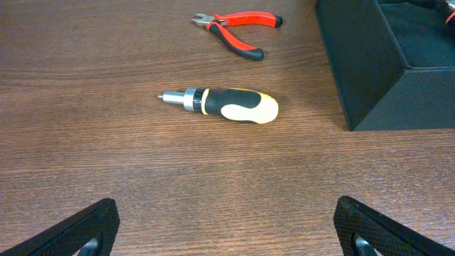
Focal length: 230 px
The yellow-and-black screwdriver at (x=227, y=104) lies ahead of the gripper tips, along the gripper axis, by 11.8 cm.
